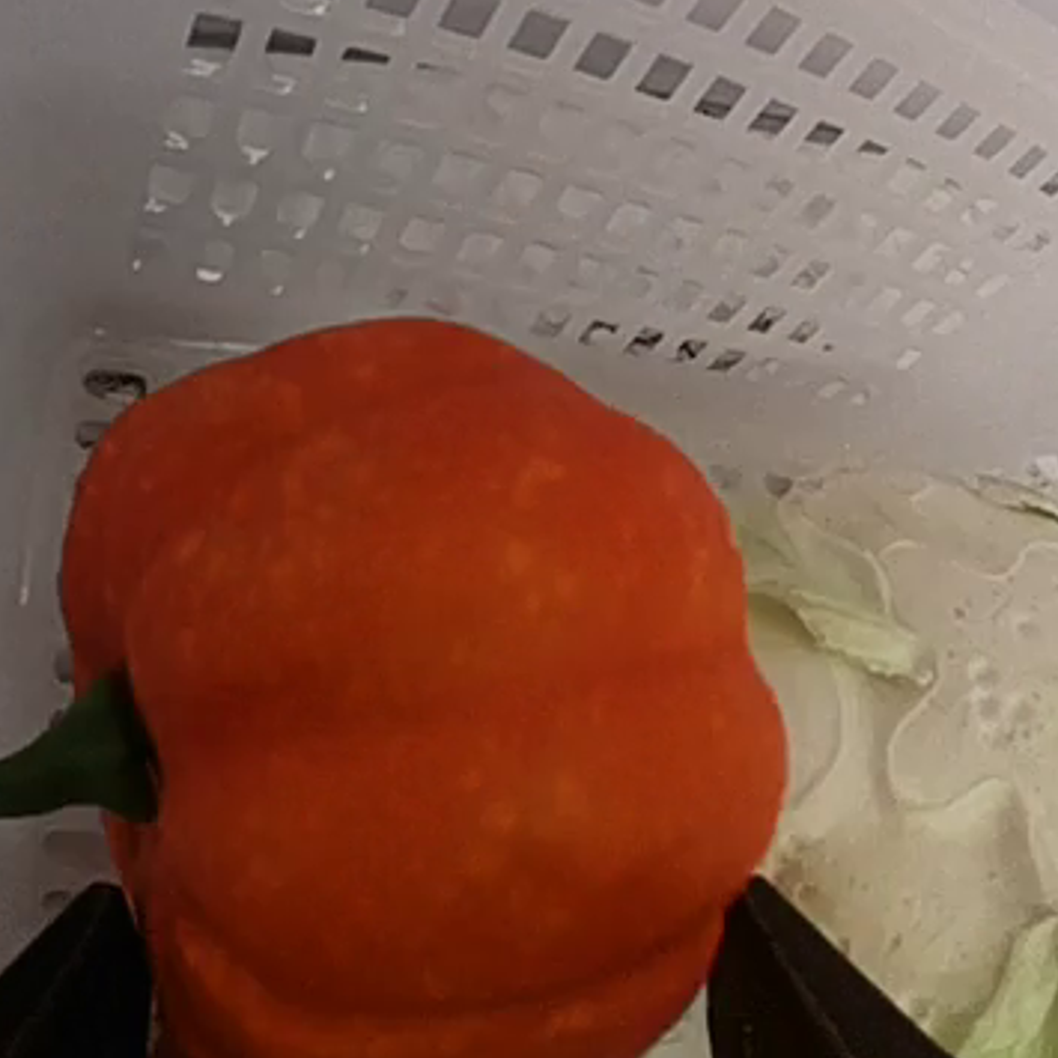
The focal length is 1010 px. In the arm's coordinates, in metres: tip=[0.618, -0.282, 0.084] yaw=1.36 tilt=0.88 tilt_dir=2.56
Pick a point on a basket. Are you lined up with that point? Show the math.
Basket: at (75, 37)
Going straight down, the gripper lands at: (425, 936)
Gap right in the picture ≈ -0.046 m
Gap up in the picture ≈ 0.104 m
Picture right, in the arm's axes = (cos(yaw), sin(yaw)) = (cos(1.36), sin(1.36)) = (0.209, 0.978)
Picture up, in the arm's axes = (-sin(yaw), cos(yaw)) = (-0.978, 0.209)
Move = gap right × picture right + gap up × picture up = -0.046 × (0.209, 0.978) + 0.104 × (-0.978, 0.209) = (-0.111, -0.023) m
New position = tip + move = (0.618, -0.282) + (-0.111, -0.023) = (0.507, -0.305) m
Length of the move = √((-0.111)² + (-0.023)²) = 0.113 m
Lined up (within 0.02 m)? 0.113 ≥ 0.02, so no
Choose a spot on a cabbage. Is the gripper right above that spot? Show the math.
Cabbage: at (982, 678)
Going straight down, the gripper lands at: (425, 936)
Gap right in the picture ≈ 0.083 m
Gap up in the picture ≈ 0.025 m
Picture right, in the arm's axes = (cos(yaw), sin(yaw)) = (cos(1.36), sin(1.36)) = (0.209, 0.978)
Picture up, in the arm's axes = (-sin(yaw), cos(yaw)) = (-0.978, 0.209)
Move = gap right × picture right + gap up × picture up = 0.083 × (0.209, 0.978) + 0.025 × (-0.978, 0.209) = (-0.007, 0.086) m
New position = tip + move = (0.618, -0.282) + (-0.007, 0.086) = (0.611, -0.196) m
Length of the move = √((-0.007)² + 0.086²) = 0.086 m
Lined up (within 0.02 m)? 0.086 ≥ 0.02, so no
